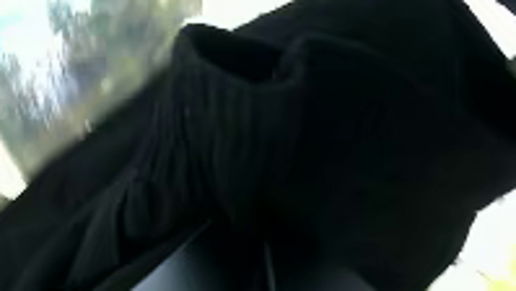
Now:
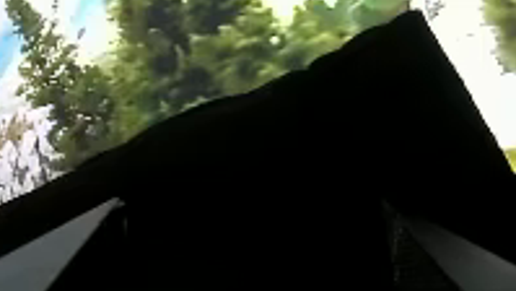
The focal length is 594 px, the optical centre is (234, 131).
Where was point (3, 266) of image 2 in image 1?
on the gripper
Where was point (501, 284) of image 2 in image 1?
on the gripper
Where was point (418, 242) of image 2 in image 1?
on the gripper
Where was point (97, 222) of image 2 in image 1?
on the gripper
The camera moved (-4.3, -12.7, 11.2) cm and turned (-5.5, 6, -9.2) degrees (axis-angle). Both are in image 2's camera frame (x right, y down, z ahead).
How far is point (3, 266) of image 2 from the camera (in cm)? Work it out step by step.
Same point in image 1: it moves with the camera, so can't triangulate
Depth by eye ≈ 12.1 cm
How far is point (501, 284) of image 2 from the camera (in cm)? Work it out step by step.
Same point in image 1: it moves with the camera, so can't triangulate
Depth by eye ≈ 11.4 cm
